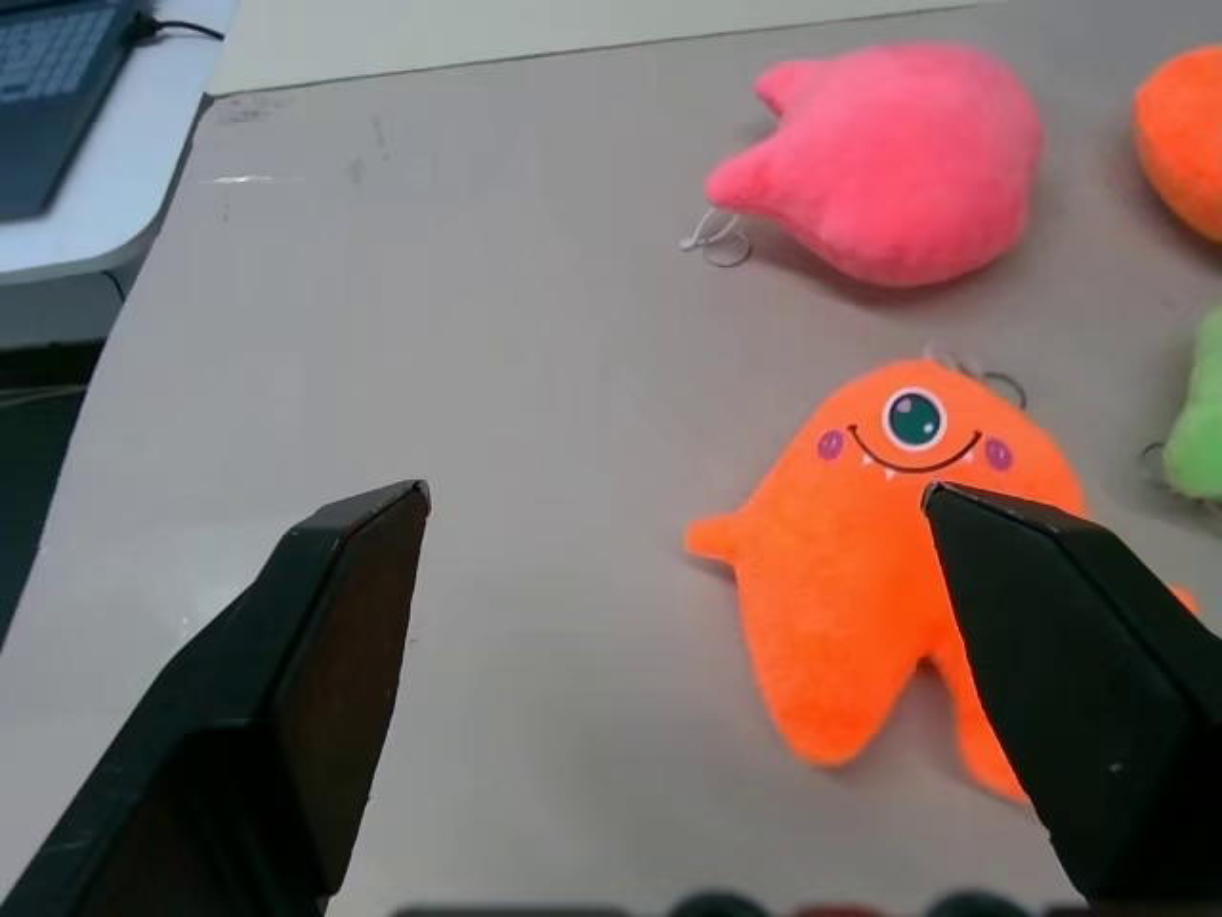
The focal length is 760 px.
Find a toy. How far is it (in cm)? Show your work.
Position in the image: (898, 554)
Edge pixels: (835, 766), (917, 359)
Apparent size = √((917 − 835)² + (766 − 359)²) = 415 px
Physical size ≈ 10.9 cm
Depth = focal length × physical size / apparent size = 760 × 10.9 / 415 = 20.0 cm
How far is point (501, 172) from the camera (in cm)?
32.7
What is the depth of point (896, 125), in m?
0.238
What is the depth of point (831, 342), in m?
0.261
